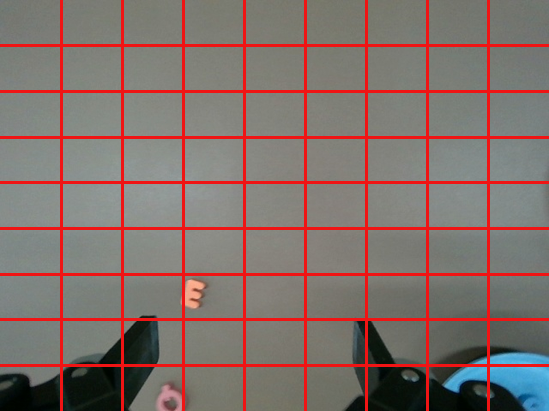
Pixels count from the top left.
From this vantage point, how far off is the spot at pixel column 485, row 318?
about 36.5 centimeters
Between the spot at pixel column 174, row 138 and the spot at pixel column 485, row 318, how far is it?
about 40.8 centimeters
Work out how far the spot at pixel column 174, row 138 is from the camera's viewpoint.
about 39.4 centimeters
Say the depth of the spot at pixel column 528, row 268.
about 36.2 centimeters
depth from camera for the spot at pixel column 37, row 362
about 40.6 centimeters
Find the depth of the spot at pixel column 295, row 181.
about 38.2 centimeters
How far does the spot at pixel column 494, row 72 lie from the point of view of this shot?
about 36.6 centimeters
